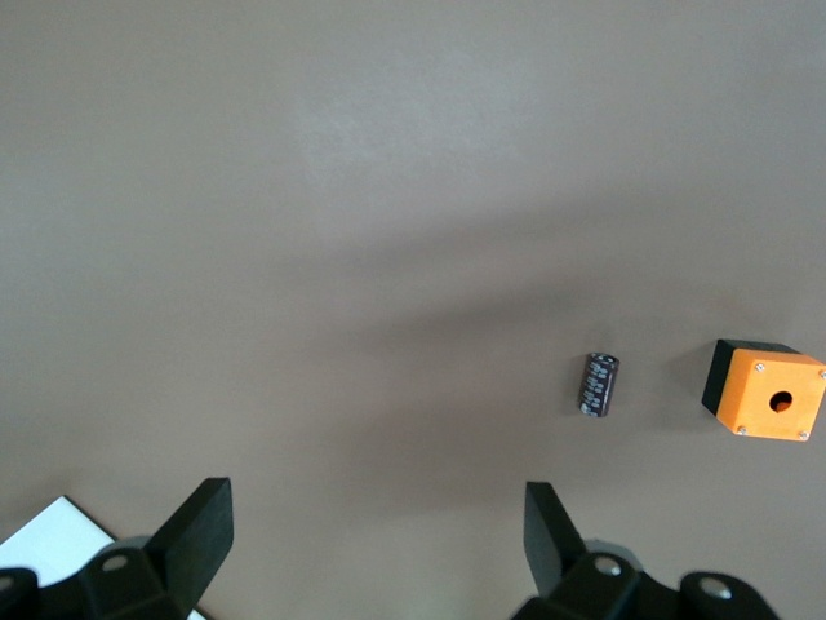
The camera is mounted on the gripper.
Compared with the jaws, the small black block is off to the right.
Ignoring sideways offset, the small black block is ahead of the fingertips along the gripper's pointing direction by 339mm.
